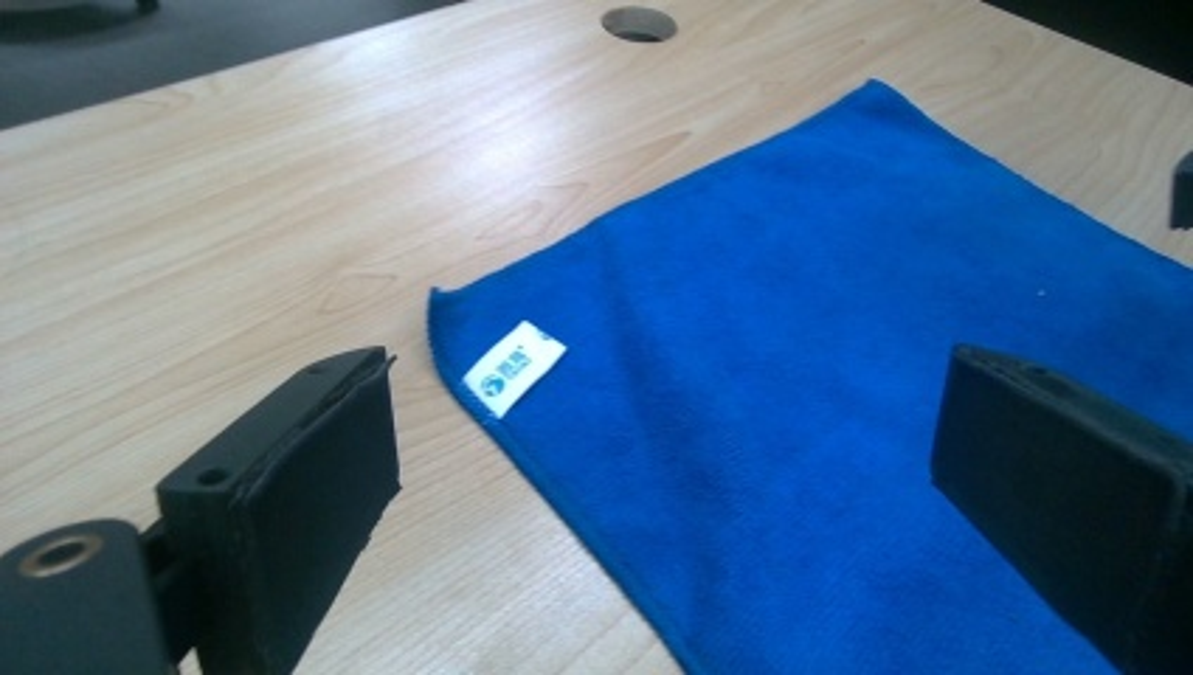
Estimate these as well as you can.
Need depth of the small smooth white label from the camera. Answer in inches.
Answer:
8.5 inches
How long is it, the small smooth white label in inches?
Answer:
1.4 inches
